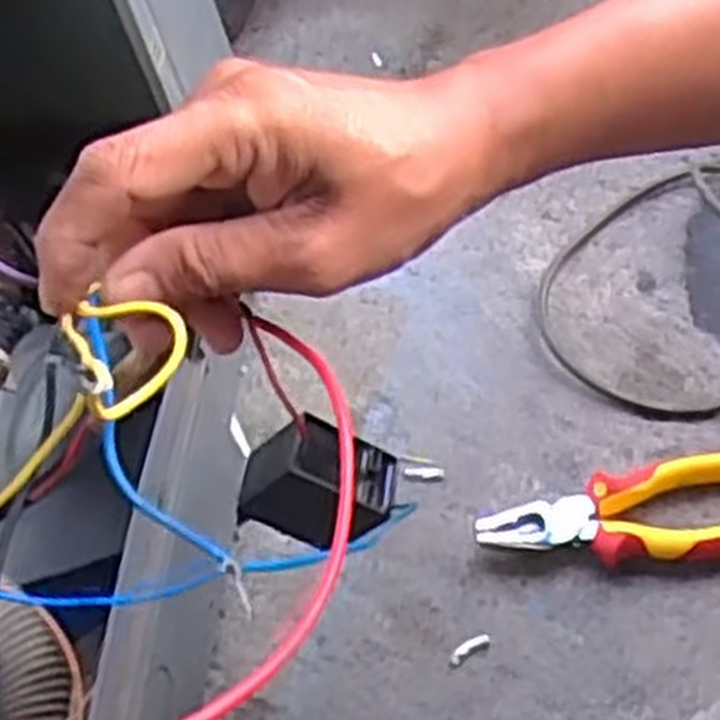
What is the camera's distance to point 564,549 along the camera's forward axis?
63.7 centimetres

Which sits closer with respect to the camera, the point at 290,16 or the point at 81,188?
the point at 81,188

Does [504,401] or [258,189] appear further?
[504,401]

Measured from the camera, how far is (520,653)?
0.625 m

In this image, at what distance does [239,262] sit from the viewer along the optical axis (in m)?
0.328

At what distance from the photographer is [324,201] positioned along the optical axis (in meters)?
0.319

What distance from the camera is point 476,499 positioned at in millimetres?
672

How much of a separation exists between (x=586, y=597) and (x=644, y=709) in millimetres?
65

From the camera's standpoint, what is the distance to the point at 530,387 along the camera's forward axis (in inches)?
27.25

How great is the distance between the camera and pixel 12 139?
27.55 inches

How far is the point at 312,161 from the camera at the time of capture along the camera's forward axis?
1.032 feet

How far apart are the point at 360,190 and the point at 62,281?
0.280ft

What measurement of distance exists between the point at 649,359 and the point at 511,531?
0.149 m

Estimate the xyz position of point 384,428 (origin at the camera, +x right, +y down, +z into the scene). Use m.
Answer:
(0.017, 0.041, 0.700)

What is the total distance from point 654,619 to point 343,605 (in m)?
0.177

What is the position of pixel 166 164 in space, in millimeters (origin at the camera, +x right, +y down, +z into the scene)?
(-52, -54, 302)

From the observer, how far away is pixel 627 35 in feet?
1.087

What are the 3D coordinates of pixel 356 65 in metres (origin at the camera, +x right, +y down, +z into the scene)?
(-0.004, -0.258, 0.933)

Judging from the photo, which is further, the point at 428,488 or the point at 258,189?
the point at 428,488

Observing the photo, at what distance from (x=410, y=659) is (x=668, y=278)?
0.295m

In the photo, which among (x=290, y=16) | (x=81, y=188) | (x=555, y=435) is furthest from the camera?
(x=290, y=16)

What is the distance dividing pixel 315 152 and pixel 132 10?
0.219 metres

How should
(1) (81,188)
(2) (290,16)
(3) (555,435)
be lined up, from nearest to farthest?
1. (1) (81,188)
2. (3) (555,435)
3. (2) (290,16)
